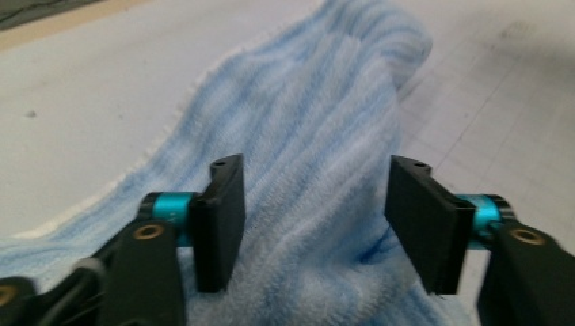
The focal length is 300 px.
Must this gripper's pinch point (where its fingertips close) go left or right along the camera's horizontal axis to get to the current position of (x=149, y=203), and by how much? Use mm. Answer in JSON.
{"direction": "left", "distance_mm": 47}

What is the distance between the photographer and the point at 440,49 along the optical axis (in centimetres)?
27.7

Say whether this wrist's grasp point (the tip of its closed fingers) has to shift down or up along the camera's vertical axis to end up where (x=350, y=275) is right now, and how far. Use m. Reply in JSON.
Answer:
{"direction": "down", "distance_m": 0.034}

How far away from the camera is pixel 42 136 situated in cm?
18.5

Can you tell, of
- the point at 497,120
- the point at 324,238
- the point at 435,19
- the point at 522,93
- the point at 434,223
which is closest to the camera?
the point at 434,223

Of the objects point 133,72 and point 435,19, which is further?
point 435,19

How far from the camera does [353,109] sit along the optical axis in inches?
6.45

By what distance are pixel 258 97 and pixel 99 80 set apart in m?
0.13

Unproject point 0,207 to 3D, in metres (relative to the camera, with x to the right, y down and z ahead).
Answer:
(-0.151, 0.023, 0.154)

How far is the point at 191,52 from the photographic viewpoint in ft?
0.82

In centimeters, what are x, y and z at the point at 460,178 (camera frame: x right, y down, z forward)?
(10.8, 1.0, 18.3)

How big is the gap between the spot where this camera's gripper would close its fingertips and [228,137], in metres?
0.08

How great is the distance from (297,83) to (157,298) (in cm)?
16.1

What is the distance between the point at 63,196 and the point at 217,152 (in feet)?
0.28

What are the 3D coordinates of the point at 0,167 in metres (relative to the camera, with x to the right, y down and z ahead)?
(-0.166, 0.003, 0.169)

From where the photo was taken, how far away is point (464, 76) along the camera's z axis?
0.827ft

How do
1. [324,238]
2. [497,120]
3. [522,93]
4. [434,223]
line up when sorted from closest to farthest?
1. [434,223]
2. [324,238]
3. [497,120]
4. [522,93]

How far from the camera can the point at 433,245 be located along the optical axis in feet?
0.25

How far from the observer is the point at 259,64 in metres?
0.20

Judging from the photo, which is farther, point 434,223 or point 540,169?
point 540,169

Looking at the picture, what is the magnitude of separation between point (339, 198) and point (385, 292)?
3.6 centimetres

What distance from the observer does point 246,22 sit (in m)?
0.29

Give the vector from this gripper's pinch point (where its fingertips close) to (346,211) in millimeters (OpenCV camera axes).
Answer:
(13, 11, 2)

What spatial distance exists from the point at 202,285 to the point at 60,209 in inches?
4.95

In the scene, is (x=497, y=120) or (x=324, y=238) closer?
(x=324, y=238)

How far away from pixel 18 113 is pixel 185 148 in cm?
12.4

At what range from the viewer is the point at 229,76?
0.635 ft
